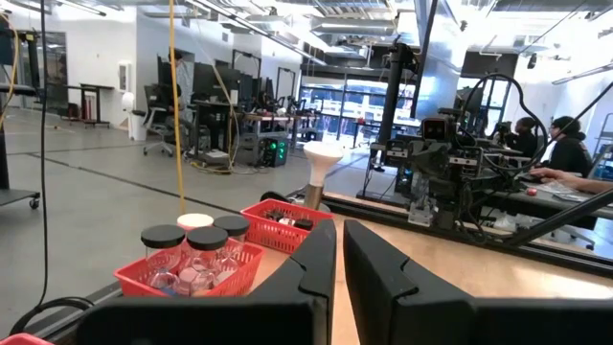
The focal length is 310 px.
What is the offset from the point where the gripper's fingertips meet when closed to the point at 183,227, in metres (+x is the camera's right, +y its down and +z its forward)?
(-0.161, 0.043, 0.264)

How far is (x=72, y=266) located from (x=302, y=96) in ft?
13.708

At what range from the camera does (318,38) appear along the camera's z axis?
527.3 centimetres

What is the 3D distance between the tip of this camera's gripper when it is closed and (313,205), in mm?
632

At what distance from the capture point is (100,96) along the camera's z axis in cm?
565.0

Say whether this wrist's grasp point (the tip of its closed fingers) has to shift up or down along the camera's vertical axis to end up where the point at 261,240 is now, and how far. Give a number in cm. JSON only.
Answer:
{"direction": "down", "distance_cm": 9.7}

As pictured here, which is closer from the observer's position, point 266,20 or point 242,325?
point 242,325

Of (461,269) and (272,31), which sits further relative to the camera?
(272,31)

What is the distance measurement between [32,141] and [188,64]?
2379 mm

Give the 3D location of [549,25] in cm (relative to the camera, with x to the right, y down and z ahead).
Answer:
(338.4, -211.8, 432.8)

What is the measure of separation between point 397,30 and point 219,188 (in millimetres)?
3744

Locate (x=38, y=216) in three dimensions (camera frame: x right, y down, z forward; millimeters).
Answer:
(-2094, 312, 2381)

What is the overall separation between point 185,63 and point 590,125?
18.390ft

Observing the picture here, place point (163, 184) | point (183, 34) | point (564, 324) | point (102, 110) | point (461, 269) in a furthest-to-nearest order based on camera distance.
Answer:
point (102, 110), point (183, 34), point (163, 184), point (461, 269), point (564, 324)

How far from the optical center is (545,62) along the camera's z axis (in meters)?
4.482

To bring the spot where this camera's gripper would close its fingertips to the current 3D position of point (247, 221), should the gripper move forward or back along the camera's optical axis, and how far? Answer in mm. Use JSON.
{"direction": "forward", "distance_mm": 309}

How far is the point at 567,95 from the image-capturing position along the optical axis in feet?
14.578

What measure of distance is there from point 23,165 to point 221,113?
92.49 inches

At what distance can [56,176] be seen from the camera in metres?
3.288

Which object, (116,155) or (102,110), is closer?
(116,155)

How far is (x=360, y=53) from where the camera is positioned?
519.9 cm

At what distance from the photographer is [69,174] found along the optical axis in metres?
3.372

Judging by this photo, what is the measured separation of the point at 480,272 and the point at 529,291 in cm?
7.7

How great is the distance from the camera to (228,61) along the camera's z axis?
5.412m

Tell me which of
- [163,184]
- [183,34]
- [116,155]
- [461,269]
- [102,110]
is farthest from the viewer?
[102,110]

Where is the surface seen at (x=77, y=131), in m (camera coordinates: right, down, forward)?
(-4.016, -0.764, 5.323)

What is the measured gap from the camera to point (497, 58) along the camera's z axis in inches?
187.00
